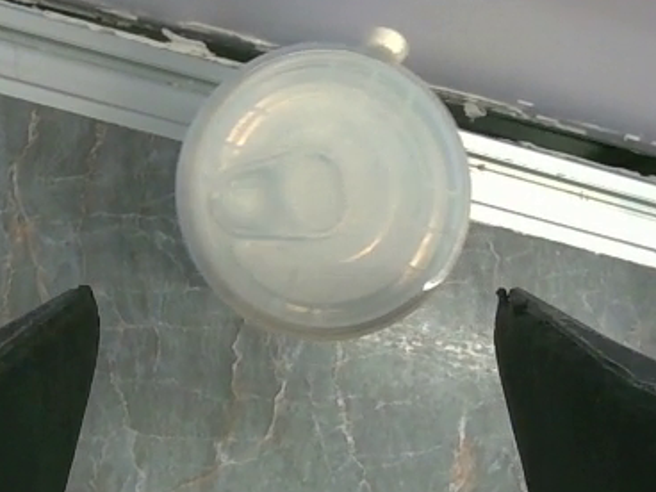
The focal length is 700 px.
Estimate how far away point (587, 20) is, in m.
0.285
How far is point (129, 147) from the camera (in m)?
0.290
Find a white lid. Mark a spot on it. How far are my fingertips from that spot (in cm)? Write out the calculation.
Where the fingertips would meet: pixel (294, 314), depth ≈ 14.9 cm
White lid: pixel (325, 170), depth ≈ 15.4 cm
Ahead = object depth − fingertip depth = 15.4 − 14.9 = 0.5 cm
Right of the fingertips ≈ 0.7 cm
Down from the fingertips ≈ -3.1 cm
Distance = √(ahead² + right² + down²) = √(0.5² + 0.7² + (-3.1)²) = 3.2 cm
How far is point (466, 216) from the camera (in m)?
0.157
